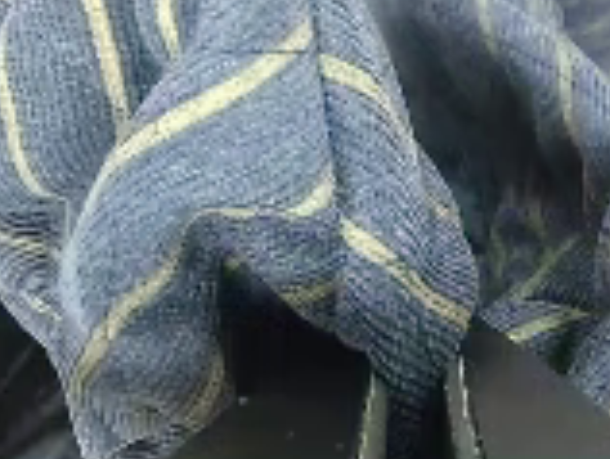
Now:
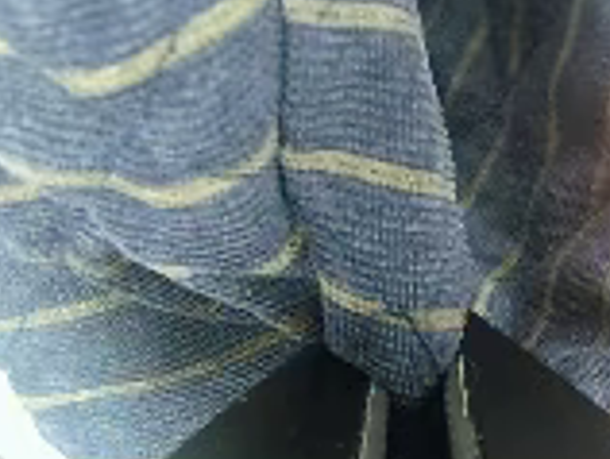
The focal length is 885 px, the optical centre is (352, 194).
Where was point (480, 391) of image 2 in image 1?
on the gripper
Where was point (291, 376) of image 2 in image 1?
on the gripper
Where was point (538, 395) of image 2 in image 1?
on the gripper
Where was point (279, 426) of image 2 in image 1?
on the gripper
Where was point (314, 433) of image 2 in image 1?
on the gripper
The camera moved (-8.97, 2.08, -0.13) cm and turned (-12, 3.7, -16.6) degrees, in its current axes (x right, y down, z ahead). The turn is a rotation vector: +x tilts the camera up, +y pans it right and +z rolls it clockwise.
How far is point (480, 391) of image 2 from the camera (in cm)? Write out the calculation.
Same point in image 1: it moves with the camera, so can't triangulate
Estimated depth ≈ 12.9 cm
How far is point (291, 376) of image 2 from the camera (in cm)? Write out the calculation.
Same point in image 1: it moves with the camera, so can't triangulate
Estimated depth ≈ 12.4 cm
